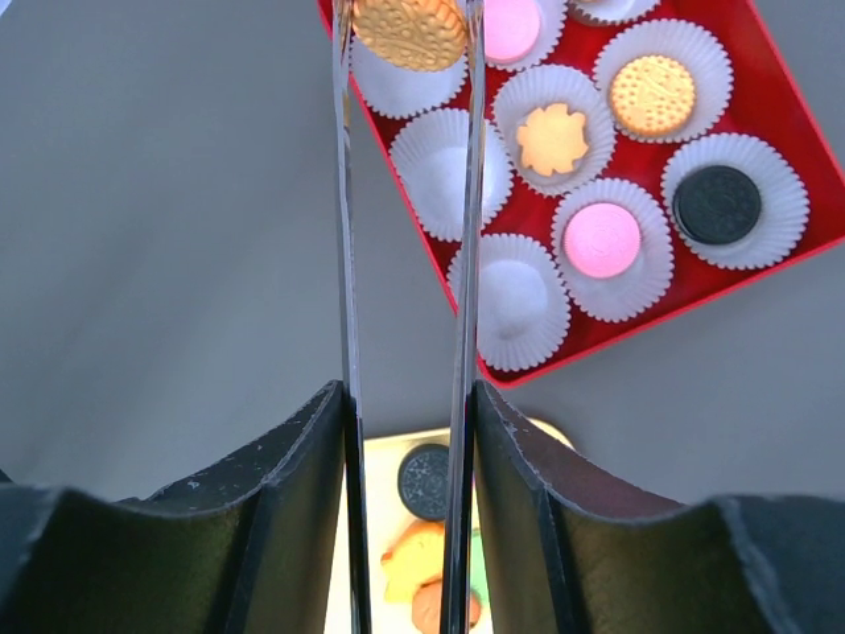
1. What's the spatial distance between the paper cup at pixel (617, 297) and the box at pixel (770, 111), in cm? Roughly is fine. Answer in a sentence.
A string stretched from the paper cup at pixel (617, 297) to the box at pixel (770, 111) would measure 12 cm.
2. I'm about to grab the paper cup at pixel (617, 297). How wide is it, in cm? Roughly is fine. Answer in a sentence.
Measured across, the paper cup at pixel (617, 297) comes to 6 cm.
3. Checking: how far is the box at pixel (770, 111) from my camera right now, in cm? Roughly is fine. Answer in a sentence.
The box at pixel (770, 111) has a depth from the camera of 27 cm.
